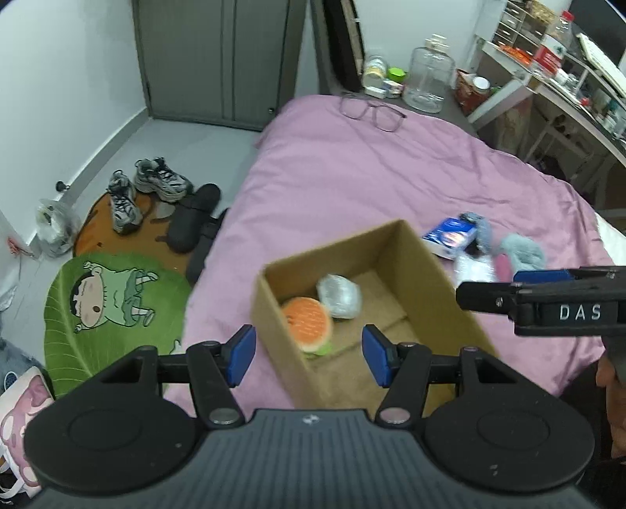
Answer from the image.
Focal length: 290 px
is point (226,393) nearer to camera compared to point (239,159)
(yes/no) yes
Tell me the distance from the viewpoint to point (202,124). (in centimeters) 124.9 cm
Work out how far point (462,273) is from the camera's viewpoint. (in centimeters) 35.7 cm
Give me the depth of point (420,406). (in centimeters) 6.1 cm
Guess how far point (213,118) is from the lens. (in centimeters) 123.2 cm
Distance of point (202,194) from the lens in centimeters? 92.5 cm
